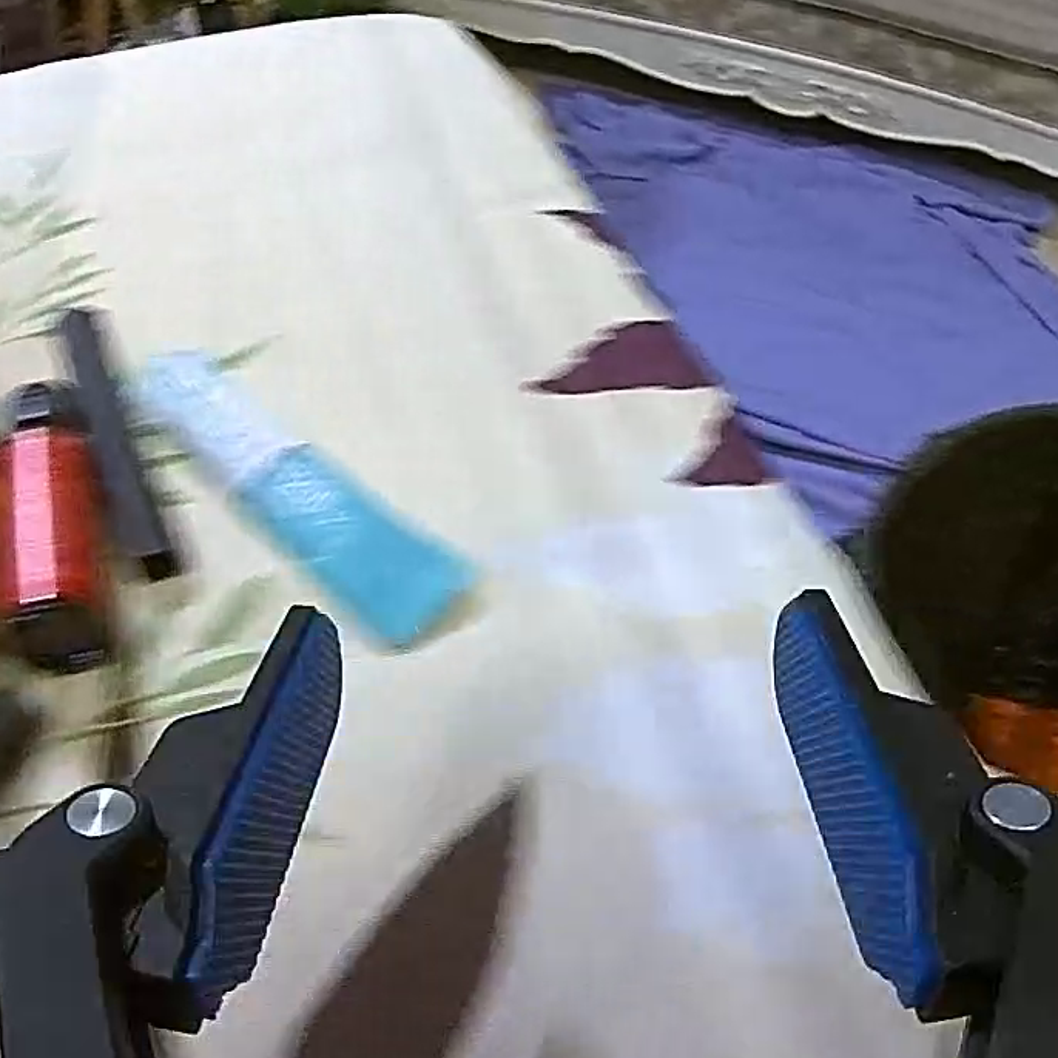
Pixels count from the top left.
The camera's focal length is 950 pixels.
If a wiper moved leftward across the whole photo, which would it pass later, the red bottle at column 45, row 525 or the blue tube?
a: the red bottle b: the blue tube

a

If the robot finishes with the red bottle at column 45, row 525 and moves on to the blue tube, is its sideways motion in the image to the left or right?
a: left b: right

b

